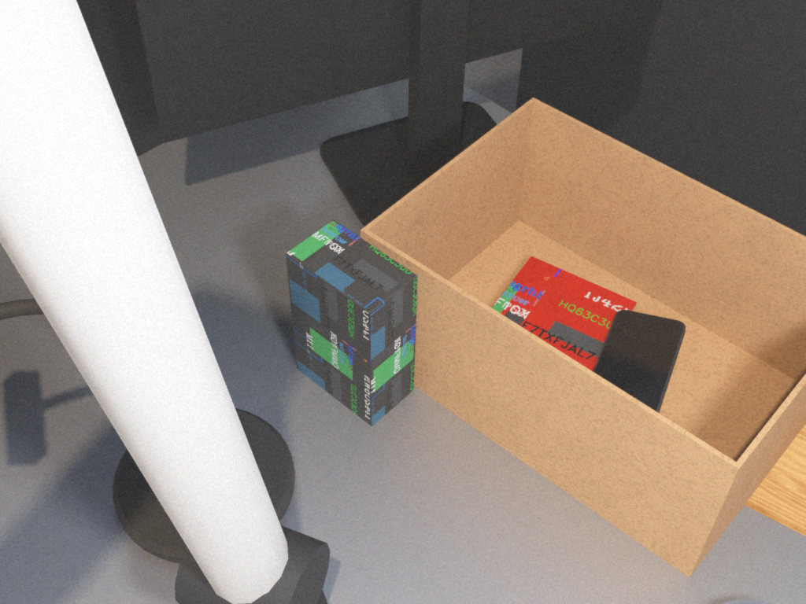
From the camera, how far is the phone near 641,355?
103.3 centimeters
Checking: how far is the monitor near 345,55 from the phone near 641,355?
42.8 centimeters
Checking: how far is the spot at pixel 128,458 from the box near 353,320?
24.6 centimeters
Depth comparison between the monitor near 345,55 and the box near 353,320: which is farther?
the monitor
